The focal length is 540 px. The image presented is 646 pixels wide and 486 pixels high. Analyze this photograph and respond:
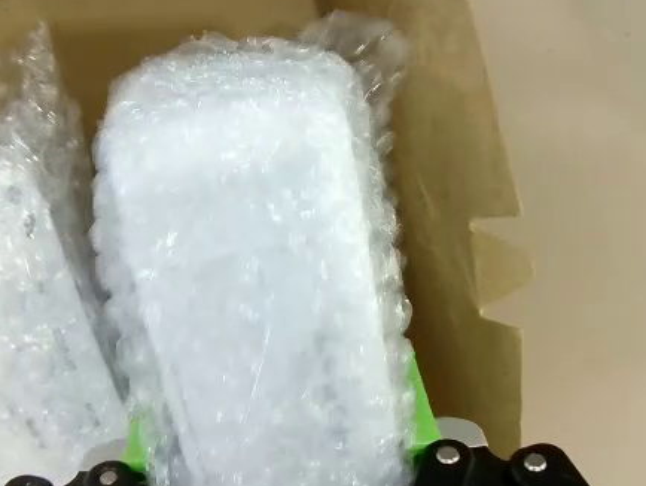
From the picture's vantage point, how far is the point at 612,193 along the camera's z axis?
23.9 cm

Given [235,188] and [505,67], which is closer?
[235,188]

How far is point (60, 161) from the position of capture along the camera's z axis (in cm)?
13.3

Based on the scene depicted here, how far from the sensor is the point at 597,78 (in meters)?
0.226

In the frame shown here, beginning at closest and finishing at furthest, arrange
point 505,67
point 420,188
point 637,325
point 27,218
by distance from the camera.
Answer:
point 27,218, point 420,188, point 505,67, point 637,325

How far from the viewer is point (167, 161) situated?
92 millimetres

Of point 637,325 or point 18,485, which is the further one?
point 637,325

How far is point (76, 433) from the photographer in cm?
13.7

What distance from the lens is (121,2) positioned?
16.6 cm

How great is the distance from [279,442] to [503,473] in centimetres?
4.7

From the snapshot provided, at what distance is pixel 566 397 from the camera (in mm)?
255

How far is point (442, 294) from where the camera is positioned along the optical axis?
0.538 feet

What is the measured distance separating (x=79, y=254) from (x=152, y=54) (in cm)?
7.7

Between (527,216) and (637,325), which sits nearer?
(527,216)

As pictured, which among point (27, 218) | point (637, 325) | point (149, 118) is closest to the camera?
point (149, 118)

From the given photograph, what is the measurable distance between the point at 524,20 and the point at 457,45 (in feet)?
0.367

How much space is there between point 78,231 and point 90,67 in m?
0.066

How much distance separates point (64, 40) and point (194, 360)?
0.130 metres

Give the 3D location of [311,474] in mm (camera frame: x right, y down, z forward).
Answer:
(-2, 47, 103)

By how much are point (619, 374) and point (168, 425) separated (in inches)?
10.22

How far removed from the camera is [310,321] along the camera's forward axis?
3.94 inches

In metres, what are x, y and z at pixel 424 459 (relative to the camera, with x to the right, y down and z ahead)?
(0.022, 0.045, 0.105)

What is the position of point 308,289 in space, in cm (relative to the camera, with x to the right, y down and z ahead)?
(-0.3, 0.9, 10.0)
